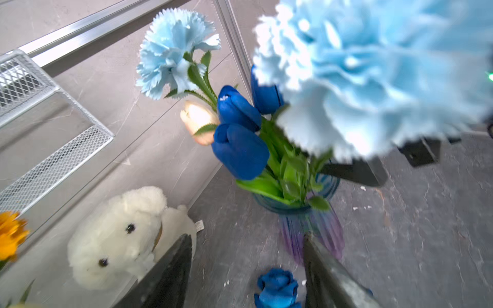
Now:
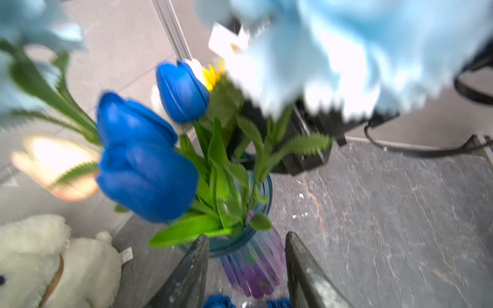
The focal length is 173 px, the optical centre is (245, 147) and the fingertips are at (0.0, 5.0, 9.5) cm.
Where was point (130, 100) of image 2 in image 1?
[234, 95]
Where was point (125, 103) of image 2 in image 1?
[231, 99]
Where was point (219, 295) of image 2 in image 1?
[281, 269]
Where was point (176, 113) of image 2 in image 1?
[260, 107]
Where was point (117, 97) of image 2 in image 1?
[229, 90]
